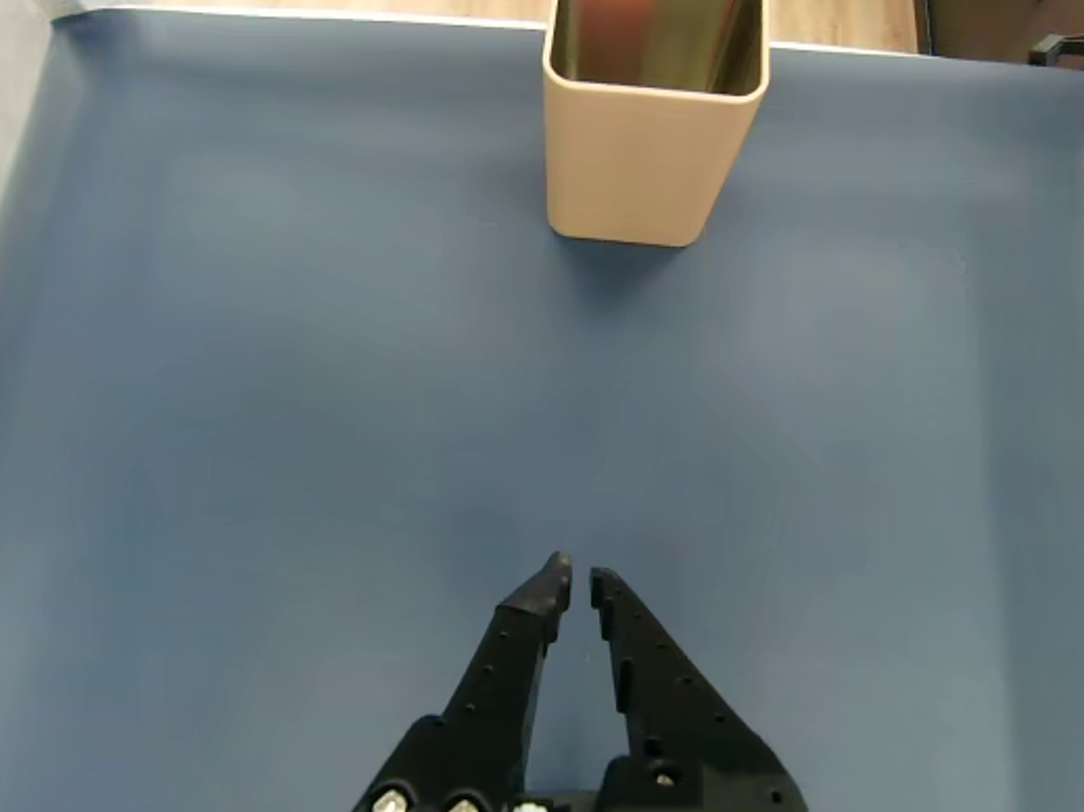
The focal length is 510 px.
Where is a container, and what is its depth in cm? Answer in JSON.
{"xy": [650, 157], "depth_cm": 19.9}
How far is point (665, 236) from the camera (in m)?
0.24
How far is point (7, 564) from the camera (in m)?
0.21
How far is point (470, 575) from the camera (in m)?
0.21
